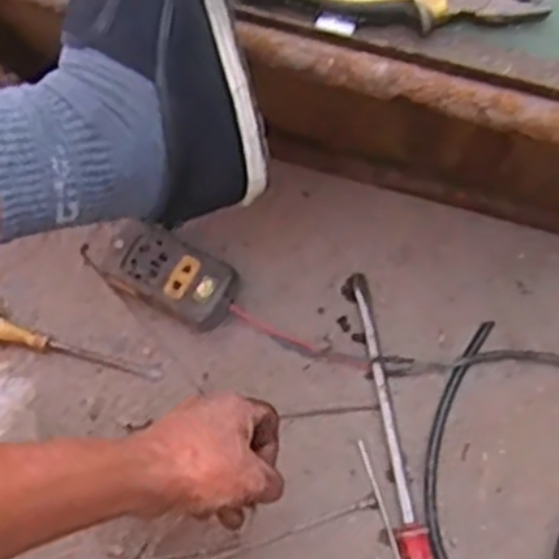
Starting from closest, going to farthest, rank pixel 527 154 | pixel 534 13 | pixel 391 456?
pixel 534 13, pixel 527 154, pixel 391 456

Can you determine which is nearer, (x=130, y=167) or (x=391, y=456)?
(x=130, y=167)

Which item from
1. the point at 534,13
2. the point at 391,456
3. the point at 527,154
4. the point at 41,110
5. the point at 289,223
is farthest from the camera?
the point at 289,223

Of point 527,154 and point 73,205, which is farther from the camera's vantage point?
point 527,154

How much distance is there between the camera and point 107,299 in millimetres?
794

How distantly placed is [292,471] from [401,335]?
0.148 metres

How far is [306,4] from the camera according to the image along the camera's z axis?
1.797ft

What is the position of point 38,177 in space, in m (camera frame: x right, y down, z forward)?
(-0.124, -0.053, 0.463)

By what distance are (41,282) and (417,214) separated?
1.127 feet

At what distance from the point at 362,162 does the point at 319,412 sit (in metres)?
0.224

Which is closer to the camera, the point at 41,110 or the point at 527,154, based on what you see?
the point at 41,110

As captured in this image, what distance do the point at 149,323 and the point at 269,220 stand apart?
144 millimetres

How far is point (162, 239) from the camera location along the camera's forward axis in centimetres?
77.8

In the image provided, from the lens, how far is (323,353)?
0.767 metres

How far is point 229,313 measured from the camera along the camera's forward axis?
2.563ft

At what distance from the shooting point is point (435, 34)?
541 mm

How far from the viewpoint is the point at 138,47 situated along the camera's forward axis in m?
0.472

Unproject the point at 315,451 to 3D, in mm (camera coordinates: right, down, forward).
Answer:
(31, 144, 741)

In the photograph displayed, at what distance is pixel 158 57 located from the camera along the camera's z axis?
47.5 centimetres

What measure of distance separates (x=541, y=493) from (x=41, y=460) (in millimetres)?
425

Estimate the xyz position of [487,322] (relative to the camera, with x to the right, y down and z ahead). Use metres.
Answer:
(0.181, 0.038, 0.755)

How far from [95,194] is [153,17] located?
0.100m

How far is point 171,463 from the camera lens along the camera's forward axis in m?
0.541
